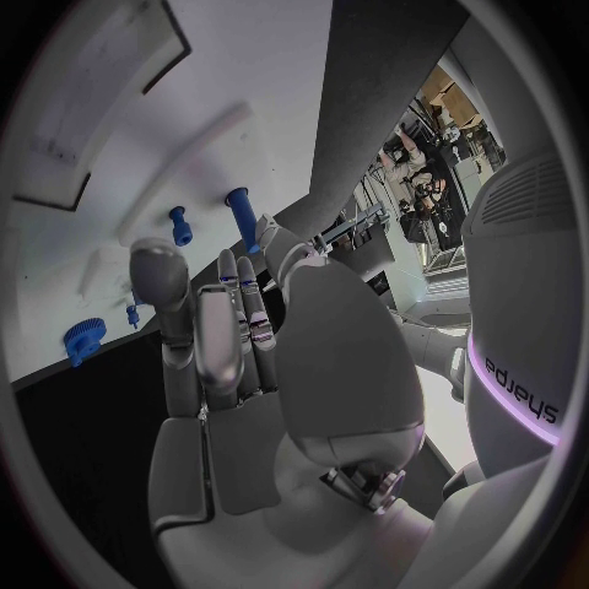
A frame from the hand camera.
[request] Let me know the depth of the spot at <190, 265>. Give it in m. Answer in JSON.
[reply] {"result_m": 0.191}
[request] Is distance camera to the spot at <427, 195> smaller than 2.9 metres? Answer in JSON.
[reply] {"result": true}
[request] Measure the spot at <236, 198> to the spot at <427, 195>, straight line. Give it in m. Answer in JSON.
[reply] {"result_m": 2.753}
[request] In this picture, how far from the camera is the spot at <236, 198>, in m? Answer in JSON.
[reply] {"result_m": 0.114}
